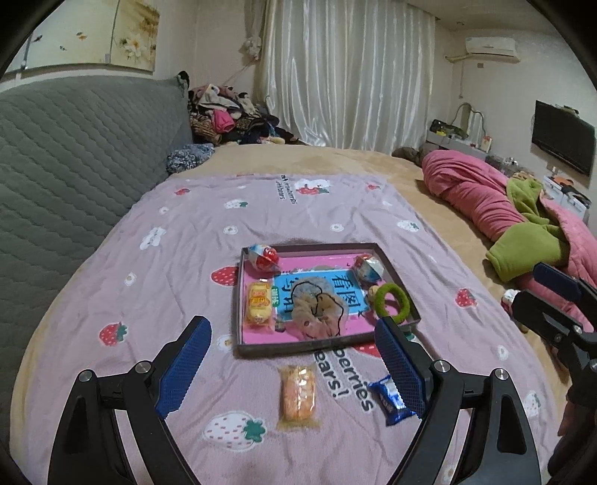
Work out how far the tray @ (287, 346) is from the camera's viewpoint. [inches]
It's about 12.4 inches away.
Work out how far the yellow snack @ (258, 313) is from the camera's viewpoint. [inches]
It's about 13.7 inches away.
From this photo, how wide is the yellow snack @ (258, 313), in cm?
It measures about 4.0 centimetres.
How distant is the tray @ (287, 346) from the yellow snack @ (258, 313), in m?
Just about 0.070 metres.
